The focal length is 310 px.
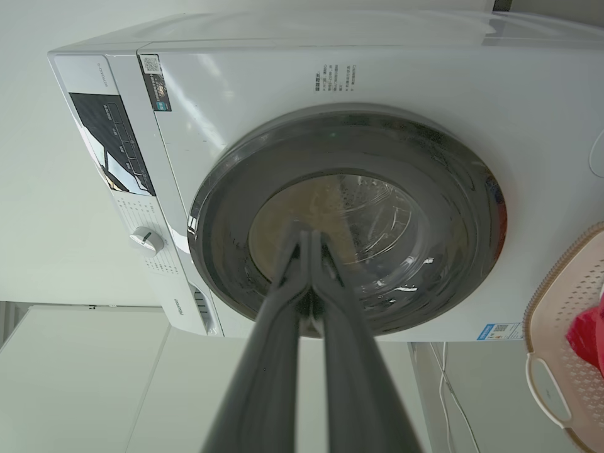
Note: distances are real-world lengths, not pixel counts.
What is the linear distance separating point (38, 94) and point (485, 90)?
1.146 meters

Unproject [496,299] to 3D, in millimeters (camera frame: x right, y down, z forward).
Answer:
(386, 146, 610)

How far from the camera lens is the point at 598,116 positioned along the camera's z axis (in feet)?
1.232

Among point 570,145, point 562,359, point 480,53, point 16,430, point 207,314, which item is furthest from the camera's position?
point 16,430

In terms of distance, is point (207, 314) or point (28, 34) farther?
point (28, 34)

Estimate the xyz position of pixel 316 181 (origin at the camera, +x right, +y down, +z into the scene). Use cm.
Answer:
(2.1, -6.8, 47.0)

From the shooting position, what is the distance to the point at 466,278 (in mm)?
513

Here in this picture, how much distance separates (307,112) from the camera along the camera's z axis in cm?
36.1

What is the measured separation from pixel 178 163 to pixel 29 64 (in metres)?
0.795

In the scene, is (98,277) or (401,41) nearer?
(401,41)

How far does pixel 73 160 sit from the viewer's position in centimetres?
103.2

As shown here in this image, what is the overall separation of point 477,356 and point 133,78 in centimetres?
116.0

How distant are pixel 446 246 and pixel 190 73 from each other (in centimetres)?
43.0

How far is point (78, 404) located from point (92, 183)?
0.866 metres

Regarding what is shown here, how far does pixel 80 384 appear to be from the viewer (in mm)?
1262

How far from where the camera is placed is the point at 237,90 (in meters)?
0.369

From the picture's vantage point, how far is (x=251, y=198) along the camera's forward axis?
44.0 cm

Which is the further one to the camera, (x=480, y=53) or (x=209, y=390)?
(x=209, y=390)

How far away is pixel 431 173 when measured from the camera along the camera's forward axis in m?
0.393

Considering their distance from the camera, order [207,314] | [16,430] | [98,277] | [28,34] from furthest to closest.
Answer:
[98,277] > [16,430] > [28,34] > [207,314]

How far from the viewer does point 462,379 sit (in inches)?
43.22

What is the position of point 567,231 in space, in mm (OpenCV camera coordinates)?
(436, 8, 496)

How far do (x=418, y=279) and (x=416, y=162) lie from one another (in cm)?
25.6
